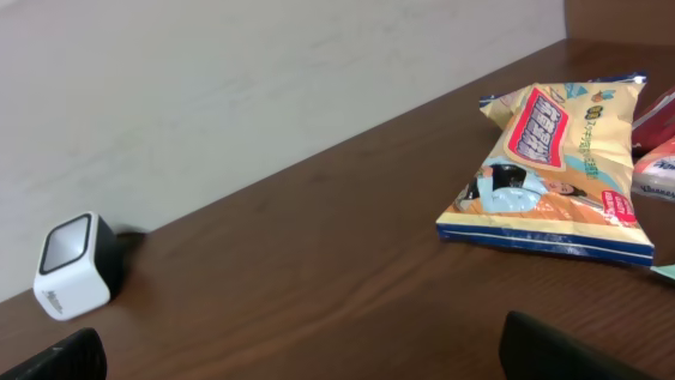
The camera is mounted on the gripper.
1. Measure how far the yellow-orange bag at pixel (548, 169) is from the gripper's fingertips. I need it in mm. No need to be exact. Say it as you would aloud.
two hundred eighty-six millimetres
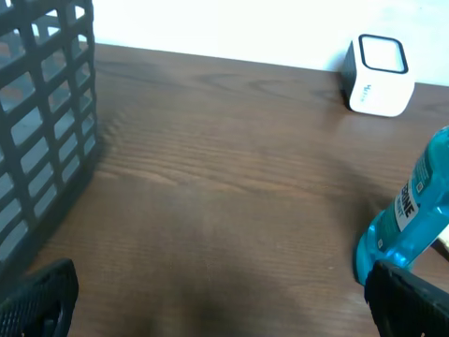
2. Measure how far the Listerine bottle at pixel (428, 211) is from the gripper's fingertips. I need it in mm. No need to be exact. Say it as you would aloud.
one hundred sixty-three millimetres
